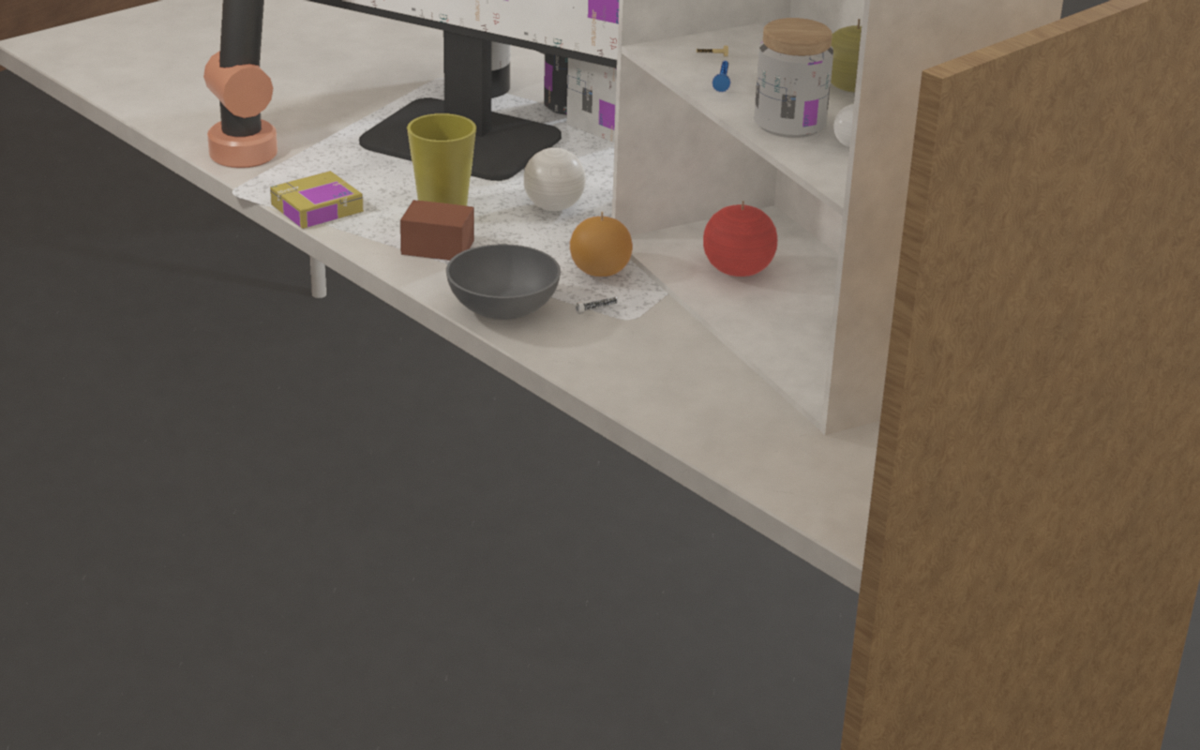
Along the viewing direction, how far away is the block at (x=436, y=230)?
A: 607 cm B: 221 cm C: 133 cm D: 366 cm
B
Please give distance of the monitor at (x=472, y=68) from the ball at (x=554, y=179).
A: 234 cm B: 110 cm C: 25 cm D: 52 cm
C
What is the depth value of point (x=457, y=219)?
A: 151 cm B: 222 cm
B
